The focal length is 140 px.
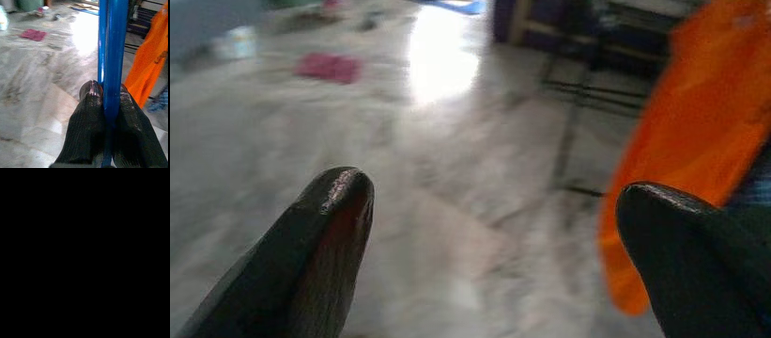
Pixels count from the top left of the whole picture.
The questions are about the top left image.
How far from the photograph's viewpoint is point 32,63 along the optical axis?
1.273 m

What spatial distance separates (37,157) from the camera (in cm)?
76.9

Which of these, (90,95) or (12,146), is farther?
(12,146)

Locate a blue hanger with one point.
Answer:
[112, 52]

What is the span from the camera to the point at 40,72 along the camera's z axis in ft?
3.959

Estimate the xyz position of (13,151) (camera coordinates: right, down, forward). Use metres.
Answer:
(-0.381, 0.363, 0.788)

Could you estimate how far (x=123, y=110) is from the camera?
6.2 centimetres

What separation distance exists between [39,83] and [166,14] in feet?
3.075

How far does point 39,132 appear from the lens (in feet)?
2.807

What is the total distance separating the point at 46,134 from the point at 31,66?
0.639 meters

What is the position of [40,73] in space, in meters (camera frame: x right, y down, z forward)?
(-0.360, -0.085, 1.193)

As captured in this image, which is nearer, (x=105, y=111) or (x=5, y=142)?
(x=105, y=111)

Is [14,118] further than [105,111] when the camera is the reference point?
Yes

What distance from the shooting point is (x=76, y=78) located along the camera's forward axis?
3.965ft

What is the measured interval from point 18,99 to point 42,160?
43.2 cm

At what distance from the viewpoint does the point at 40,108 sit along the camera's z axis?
958 millimetres

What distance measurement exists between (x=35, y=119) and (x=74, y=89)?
35.4cm

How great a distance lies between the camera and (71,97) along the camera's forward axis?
41.43 inches
